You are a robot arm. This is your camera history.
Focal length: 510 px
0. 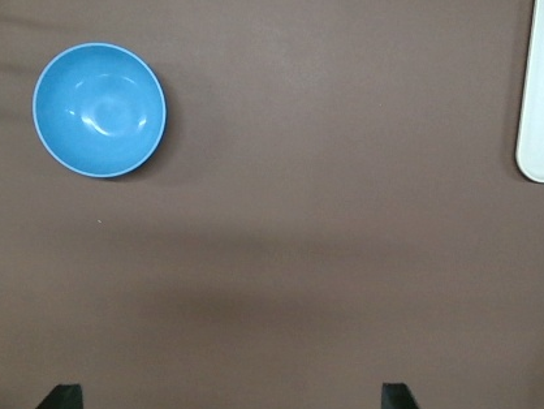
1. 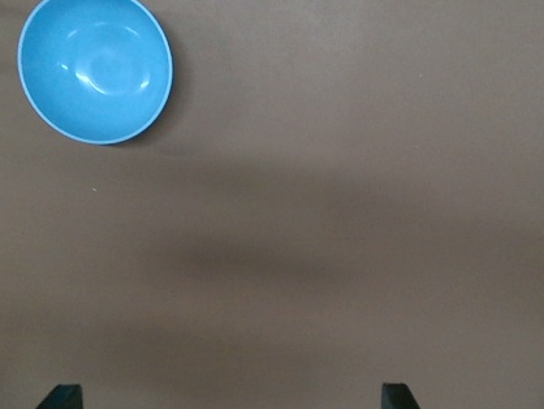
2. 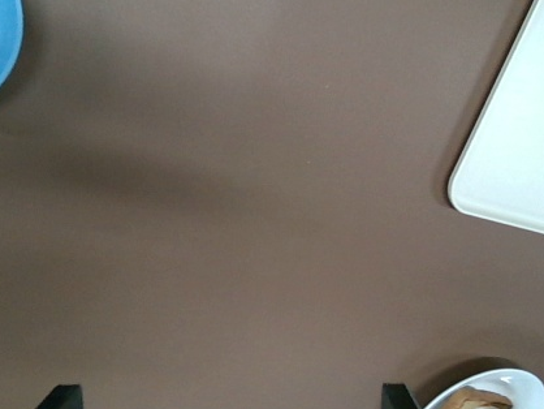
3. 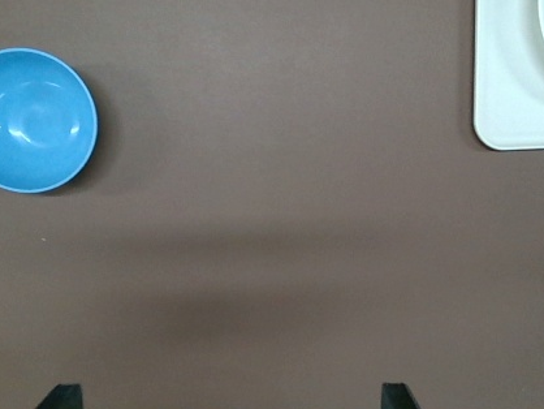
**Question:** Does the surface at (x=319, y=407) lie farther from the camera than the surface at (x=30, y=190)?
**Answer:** Yep.

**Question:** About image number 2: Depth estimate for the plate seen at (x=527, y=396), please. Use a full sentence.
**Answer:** The plate seen at (x=527, y=396) appears at a camera distance of 66.2cm.

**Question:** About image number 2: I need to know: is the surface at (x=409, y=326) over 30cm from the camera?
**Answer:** Yep.

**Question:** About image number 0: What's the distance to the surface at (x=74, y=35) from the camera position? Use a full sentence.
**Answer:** Seen from the camera, the surface at (x=74, y=35) lies at a depth of 54.4cm.

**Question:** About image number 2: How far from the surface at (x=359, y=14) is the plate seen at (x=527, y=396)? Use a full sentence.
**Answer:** The direct distance between the plate seen at (x=527, y=396) and the surface at (x=359, y=14) works out to 54.6cm.

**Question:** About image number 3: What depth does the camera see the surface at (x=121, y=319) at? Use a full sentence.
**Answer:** The surface at (x=121, y=319) lies at roughly 55.5cm from the camera.

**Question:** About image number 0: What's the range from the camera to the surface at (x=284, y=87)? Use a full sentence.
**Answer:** Seen from the camera, the surface at (x=284, y=87) lies at a depth of 55.9cm.

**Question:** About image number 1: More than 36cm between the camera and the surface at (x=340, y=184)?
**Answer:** Yep.

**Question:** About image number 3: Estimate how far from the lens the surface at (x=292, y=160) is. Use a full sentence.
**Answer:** From the lens, the surface at (x=292, y=160) is about 54.4cm away.

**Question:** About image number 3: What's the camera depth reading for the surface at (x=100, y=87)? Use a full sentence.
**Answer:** The camera is separated from the surface at (x=100, y=87) by 51.8cm.

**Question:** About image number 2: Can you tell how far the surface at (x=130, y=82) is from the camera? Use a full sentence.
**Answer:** The distance from the camera to the surface at (x=130, y=82) is 38.2cm.

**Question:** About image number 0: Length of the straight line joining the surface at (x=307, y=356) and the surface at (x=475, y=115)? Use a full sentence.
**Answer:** The Euclidean distance from the surface at (x=307, y=356) to the surface at (x=475, y=115) measures 34.1cm.

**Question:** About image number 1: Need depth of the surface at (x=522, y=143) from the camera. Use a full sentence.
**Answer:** The distance from the camera to the surface at (x=522, y=143) is 50.7cm.

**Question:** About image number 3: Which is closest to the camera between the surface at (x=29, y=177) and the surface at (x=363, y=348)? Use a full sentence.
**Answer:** Depth-wise, of the surface at (x=29, y=177) and the surface at (x=363, y=348), the nearer is the surface at (x=29, y=177).

